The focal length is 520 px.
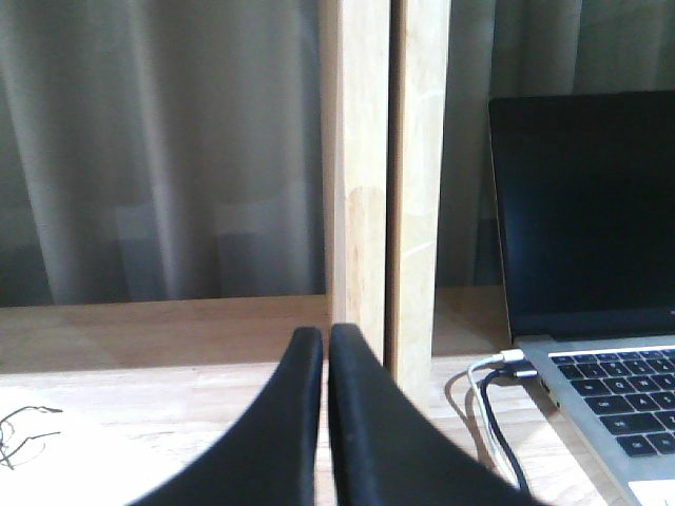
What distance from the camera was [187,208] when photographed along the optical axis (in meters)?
0.599

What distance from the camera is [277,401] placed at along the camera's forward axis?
0.085 metres

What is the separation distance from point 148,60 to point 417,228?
1.383 feet

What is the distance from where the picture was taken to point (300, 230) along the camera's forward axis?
2.013 ft

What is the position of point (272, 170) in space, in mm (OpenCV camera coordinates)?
(-60, -69, 594)

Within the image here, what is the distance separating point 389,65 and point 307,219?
0.397 m

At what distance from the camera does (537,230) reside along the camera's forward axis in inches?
18.24

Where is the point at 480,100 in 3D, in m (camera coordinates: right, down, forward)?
(0.167, -0.141, 0.566)

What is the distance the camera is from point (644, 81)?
0.590 metres

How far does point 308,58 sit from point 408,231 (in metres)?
0.378

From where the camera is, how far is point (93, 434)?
14.59 inches

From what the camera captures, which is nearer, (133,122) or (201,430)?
(201,430)

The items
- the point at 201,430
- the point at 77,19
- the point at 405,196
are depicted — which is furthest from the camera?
the point at 77,19

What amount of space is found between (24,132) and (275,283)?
1.029 feet

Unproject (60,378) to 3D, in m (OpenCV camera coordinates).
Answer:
(-0.218, 0.122, 0.435)

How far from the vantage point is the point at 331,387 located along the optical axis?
9.8cm

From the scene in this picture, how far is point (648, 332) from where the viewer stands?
0.459 meters

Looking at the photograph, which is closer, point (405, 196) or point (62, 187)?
point (405, 196)

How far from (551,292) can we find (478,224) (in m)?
0.159

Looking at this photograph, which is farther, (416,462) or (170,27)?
(170,27)

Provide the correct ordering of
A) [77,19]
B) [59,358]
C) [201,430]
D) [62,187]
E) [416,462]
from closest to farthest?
[416,462] < [201,430] < [59,358] < [77,19] < [62,187]

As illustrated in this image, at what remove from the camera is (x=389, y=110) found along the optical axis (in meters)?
0.227

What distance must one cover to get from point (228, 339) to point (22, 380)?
0.169 metres
